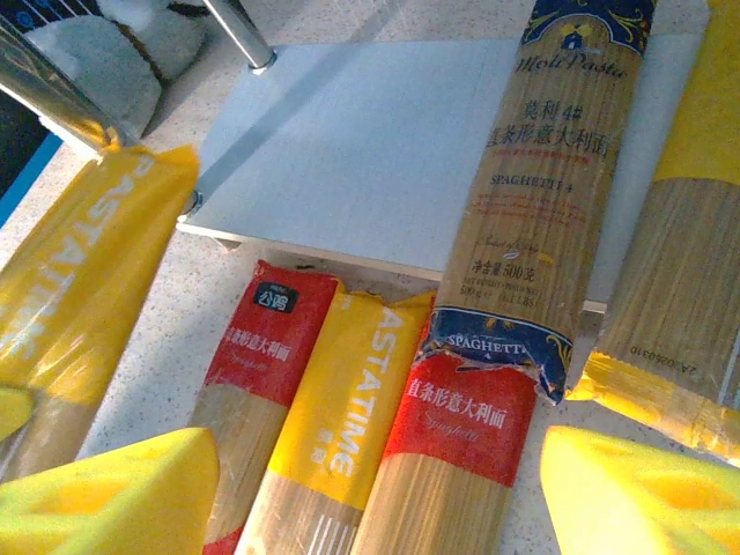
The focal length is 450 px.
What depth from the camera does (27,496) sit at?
0.211ft

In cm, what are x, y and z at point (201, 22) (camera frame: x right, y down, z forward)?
(-20.7, -31.6, 54.5)

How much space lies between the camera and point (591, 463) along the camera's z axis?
7.3 centimetres

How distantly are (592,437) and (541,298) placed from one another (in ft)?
0.51

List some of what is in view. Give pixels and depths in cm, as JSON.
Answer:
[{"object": "red pack", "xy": [463, 451], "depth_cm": 27.3}]

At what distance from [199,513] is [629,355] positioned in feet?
0.64

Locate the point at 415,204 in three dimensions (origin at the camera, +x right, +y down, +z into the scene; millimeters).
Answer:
(30, -53, 310)

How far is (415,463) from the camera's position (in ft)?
0.91

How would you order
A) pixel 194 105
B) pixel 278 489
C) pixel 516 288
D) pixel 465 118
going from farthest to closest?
1. pixel 194 105
2. pixel 465 118
3. pixel 278 489
4. pixel 516 288

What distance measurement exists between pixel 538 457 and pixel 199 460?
0.833 feet

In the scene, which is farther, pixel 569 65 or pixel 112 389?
pixel 112 389

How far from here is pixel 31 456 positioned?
24.1 cm

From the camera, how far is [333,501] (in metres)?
0.29

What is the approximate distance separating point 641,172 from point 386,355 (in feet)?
0.64

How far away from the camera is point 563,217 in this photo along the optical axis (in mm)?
244

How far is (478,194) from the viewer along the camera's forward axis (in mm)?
271

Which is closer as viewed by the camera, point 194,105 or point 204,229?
point 204,229

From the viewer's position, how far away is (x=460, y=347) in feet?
0.78
